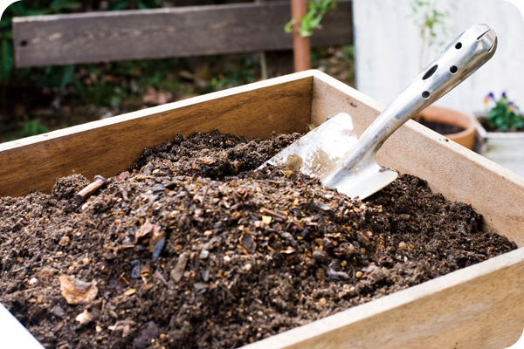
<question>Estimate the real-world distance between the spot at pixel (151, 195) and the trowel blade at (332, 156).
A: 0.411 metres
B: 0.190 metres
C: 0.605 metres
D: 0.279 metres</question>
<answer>B</answer>
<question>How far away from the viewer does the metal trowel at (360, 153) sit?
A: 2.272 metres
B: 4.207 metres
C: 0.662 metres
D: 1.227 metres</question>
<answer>C</answer>
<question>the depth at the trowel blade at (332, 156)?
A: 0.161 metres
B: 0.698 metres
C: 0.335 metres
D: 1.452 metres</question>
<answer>B</answer>
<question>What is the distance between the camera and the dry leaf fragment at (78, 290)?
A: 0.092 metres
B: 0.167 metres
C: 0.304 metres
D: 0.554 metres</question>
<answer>D</answer>
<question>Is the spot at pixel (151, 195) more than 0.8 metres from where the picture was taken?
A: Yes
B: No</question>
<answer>B</answer>
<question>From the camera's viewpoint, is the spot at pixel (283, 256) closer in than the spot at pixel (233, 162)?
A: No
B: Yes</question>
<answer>B</answer>
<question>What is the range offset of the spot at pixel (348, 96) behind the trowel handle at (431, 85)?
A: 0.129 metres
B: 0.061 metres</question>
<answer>A</answer>
